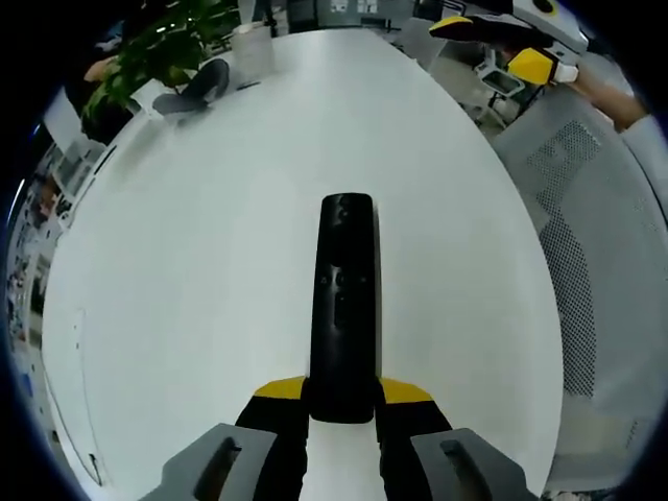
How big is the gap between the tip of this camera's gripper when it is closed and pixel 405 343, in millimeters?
43

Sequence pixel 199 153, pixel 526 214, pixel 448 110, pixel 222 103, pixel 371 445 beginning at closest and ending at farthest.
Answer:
pixel 371 445
pixel 526 214
pixel 199 153
pixel 448 110
pixel 222 103

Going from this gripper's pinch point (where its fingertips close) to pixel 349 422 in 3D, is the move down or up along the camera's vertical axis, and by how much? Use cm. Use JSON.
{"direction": "down", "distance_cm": 3.3}

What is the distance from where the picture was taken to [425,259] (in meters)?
0.155

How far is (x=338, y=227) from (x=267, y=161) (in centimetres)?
12.7

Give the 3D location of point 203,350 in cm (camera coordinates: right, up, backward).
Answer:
(-10.7, -6.0, -13.3)

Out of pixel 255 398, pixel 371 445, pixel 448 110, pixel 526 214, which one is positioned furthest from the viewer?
pixel 448 110

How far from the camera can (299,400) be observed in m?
0.082

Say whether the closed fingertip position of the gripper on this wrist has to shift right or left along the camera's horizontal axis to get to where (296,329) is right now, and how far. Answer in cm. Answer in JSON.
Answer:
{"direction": "left", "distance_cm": 3.0}

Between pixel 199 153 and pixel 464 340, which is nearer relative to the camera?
pixel 464 340

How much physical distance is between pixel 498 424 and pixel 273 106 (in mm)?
438

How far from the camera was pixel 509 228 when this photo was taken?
164mm

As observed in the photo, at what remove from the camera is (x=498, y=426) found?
0.348ft

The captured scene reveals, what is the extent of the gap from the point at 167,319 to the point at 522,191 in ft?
1.233

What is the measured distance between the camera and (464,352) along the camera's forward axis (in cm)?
13.0

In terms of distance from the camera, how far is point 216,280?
0.152 metres

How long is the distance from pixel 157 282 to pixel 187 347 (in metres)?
0.075

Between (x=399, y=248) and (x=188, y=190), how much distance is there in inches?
9.04

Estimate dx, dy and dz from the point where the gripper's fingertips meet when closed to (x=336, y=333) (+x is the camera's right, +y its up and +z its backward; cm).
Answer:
(-0.2, 1.6, 0.8)

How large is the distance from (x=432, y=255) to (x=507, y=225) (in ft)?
0.308

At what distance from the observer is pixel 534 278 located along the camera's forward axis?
146 millimetres

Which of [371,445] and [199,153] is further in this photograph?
[199,153]

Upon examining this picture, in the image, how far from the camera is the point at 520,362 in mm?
123

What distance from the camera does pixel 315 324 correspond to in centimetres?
12.1

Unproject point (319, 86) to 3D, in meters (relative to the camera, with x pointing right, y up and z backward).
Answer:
(-0.042, 0.298, -0.264)

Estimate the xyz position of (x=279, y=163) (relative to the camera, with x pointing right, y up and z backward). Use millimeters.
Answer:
(-66, 105, -193)

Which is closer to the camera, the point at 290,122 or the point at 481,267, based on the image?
the point at 481,267
